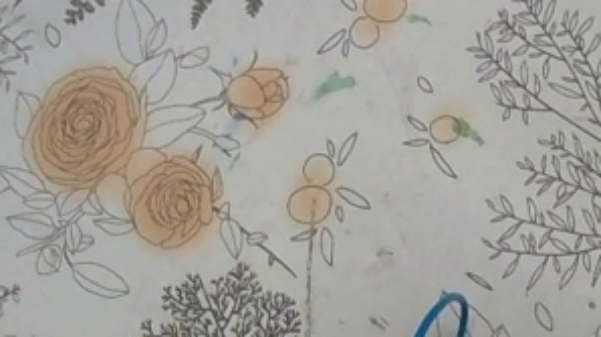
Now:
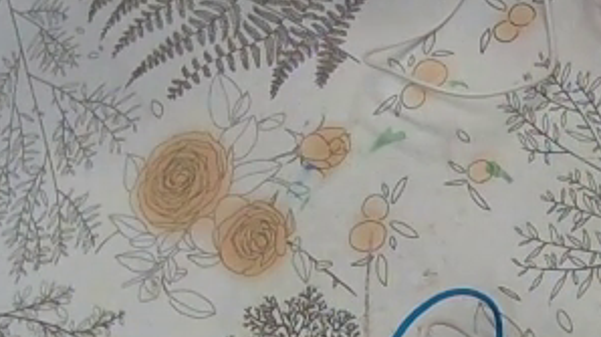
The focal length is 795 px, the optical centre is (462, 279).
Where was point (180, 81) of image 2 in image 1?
[80, 2]
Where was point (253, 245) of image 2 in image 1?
[172, 210]
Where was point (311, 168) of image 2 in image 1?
[241, 118]
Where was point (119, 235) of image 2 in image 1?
[11, 192]
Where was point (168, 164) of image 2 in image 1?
[68, 106]
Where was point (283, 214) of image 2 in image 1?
[208, 174]
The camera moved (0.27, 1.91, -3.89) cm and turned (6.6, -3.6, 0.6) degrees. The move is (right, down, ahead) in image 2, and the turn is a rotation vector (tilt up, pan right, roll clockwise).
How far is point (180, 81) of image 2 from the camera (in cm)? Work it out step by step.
Same point in image 1: (80, 2)
Lens distortion: small
Without the rotation = (80, 2) rotated by (-6.6, 3.6, -0.6) degrees = (148, 111)
Disparity in x = 148 - 180 = -32 px
Pixels from centre = 148 - 462 = -314 px
Depth = (focal length * move right - pixels from centre * move ahead) / disparity = (795 * 0.27 - (-314) * (-3.89)) / (-32) = (214.65 - 1221.46) / (-32) = -1006.81 / (-32) = 31.5 cm
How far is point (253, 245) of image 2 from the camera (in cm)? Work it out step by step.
Same point in image 1: (172, 210)
Lens distortion: small
Without the rotation = (172, 210) rotated by (-6.6, 3.6, -0.6) degrees = (228, 305)
Disparity in y = 305 - 245 = 60 px
Pixels from centre = 305 - 279 = 26 px
Depth = (focal length * move down - pixels from centre * move ahead) / disparity = (795 * 1.91 - 26 * (-3.89)) / 60 = (1518.45 - (-101.14)) / 60 = 1619.59 / 60 = 27.0 cm
